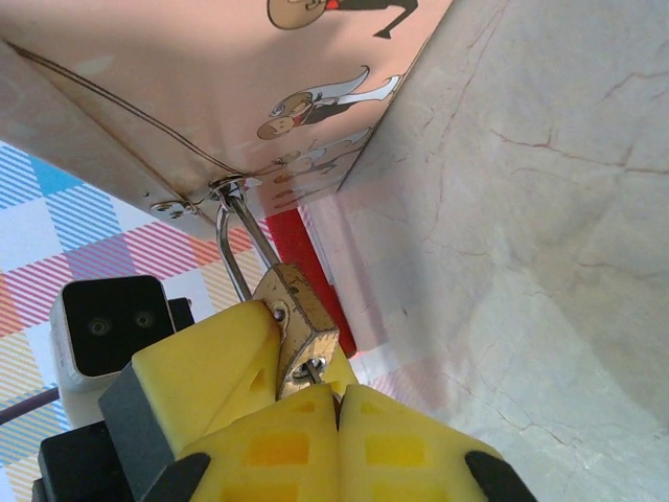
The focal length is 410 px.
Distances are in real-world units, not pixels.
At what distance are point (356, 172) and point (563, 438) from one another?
0.135m

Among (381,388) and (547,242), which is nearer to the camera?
(547,242)

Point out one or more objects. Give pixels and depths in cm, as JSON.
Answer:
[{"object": "padlock", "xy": [298, 312], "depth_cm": 11.3}, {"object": "key", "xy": [310, 368], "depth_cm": 11.6}]

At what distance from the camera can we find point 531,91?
2.78 inches

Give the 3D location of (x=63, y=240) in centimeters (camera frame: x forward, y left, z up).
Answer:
(60.0, 39.3, 1.8)

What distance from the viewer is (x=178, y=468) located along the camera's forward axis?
0.198ft

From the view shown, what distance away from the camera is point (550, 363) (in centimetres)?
9.5

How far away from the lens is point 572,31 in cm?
5.9

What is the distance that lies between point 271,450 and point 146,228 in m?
0.610

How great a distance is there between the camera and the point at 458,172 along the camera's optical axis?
104mm

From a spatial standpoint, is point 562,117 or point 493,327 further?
point 493,327

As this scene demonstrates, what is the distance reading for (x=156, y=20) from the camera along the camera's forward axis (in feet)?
0.194

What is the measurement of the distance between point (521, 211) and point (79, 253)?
66.0cm

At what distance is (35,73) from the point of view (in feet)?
0.202

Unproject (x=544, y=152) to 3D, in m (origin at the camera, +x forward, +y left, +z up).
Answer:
(0.073, -0.038, 0.018)

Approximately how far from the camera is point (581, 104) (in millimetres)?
62

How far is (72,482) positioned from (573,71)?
164mm

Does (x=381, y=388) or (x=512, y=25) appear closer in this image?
(x=512, y=25)
